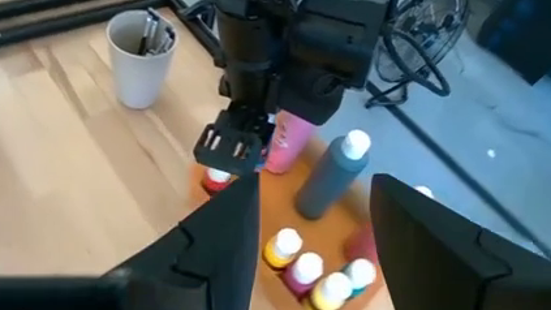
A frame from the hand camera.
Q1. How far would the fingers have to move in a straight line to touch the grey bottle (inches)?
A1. 15

